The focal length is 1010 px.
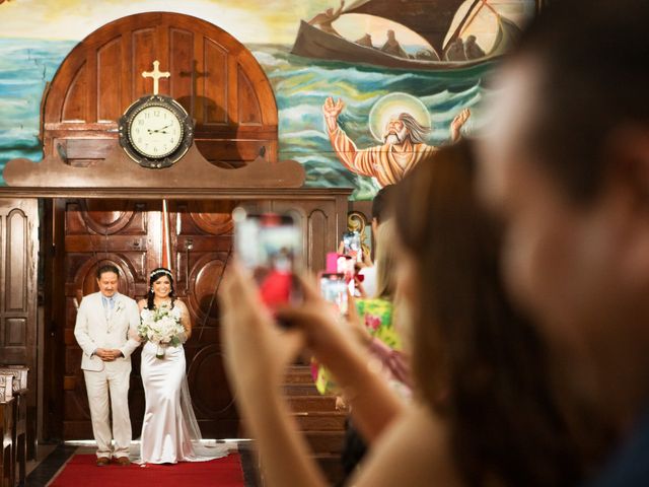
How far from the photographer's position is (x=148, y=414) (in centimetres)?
1120

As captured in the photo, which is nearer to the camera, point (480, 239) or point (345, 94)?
point (480, 239)

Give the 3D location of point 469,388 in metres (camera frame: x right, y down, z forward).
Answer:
(0.15, 0.15, 1.04)

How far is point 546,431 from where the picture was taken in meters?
1.02

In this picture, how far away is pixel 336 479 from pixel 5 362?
278 inches

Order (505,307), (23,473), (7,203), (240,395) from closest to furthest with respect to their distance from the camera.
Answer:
(505,307), (240,395), (23,473), (7,203)

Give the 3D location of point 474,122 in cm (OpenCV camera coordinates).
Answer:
(191, -155, 1292)

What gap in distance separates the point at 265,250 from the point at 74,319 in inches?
452

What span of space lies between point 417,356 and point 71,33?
12.2 metres

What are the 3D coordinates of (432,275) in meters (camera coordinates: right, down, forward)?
(0.12, 0.04, 1.14)

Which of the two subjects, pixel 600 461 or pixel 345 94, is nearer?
pixel 600 461

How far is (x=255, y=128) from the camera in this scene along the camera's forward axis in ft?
41.9

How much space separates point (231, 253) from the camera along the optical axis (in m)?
12.8

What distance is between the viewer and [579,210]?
636mm

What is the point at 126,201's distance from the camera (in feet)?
41.1

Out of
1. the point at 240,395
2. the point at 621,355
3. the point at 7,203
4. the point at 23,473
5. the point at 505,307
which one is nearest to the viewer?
the point at 621,355

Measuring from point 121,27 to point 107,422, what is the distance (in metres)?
4.93

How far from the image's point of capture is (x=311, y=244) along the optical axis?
38.2ft

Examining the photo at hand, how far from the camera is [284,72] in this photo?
12.7m

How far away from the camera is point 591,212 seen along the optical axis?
629mm

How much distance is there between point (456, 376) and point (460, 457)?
0.30ft

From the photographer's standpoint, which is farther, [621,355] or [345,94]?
[345,94]

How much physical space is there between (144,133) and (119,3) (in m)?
2.09
